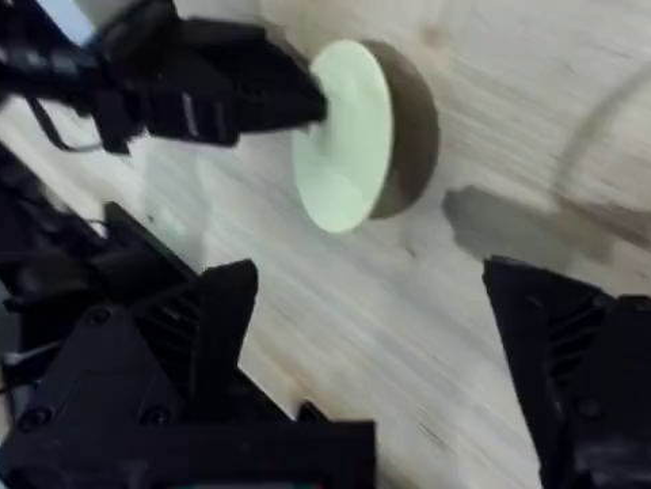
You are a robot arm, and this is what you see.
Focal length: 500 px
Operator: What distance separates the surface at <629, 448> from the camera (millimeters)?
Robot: 136 millimeters
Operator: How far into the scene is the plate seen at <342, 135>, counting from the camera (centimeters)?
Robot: 31.0 centimeters
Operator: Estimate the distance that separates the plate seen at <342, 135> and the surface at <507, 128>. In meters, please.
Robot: 0.103 meters
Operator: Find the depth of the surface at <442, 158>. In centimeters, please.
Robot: 28.5 centimeters
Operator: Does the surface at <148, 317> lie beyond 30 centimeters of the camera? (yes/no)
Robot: no
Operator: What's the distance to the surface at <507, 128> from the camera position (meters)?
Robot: 0.253 meters
